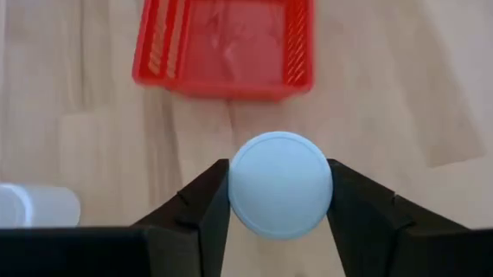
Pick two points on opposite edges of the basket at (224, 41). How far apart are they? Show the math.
Physical span ≈ 11.6 cm
Opposite edges: (139, 32), (311, 32)
Apparent span = 311 - 139 = 172 px
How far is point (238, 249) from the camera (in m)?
0.204
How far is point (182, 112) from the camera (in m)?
0.231
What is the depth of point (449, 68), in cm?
24.0
